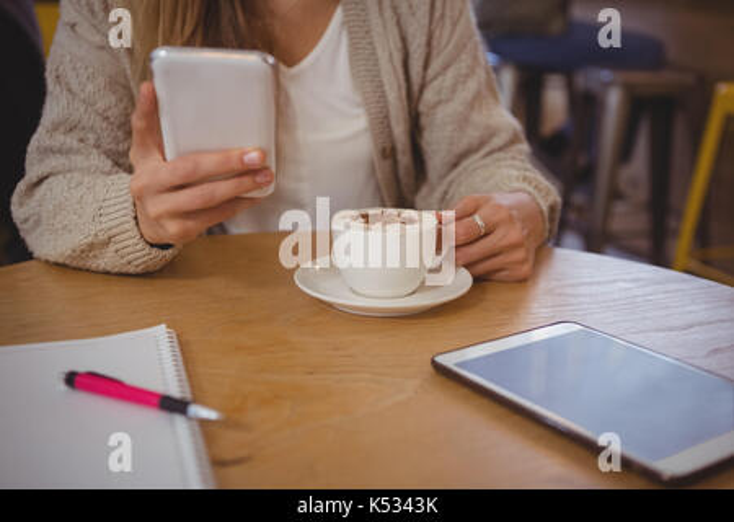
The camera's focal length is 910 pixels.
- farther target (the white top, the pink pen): The white top.
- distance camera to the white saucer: 73.3 cm.
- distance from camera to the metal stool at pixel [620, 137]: 211.8 cm.
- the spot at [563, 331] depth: 69.6 cm.
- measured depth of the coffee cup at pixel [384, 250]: 73.7 cm.
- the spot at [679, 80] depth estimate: 215.6 cm.
